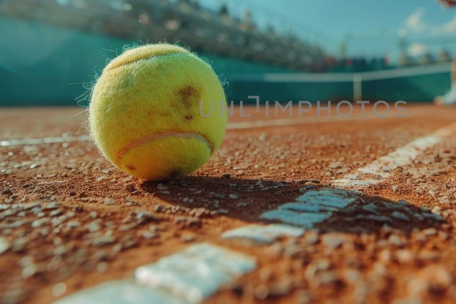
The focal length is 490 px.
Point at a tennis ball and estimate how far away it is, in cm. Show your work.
Pixel: (158, 111)
Edge pixels: (89, 112), (226, 111)
Size in pixels = √((226 − 89)² + (112 − 111)²) = 137 px
Actual size ≈ 6.7 cm
Distance = focal length × actual size / size in pixels = 490 × 6.7 / 137 = 24.0 cm
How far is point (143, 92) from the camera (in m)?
0.23
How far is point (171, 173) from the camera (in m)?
0.25
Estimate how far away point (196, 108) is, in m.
0.24
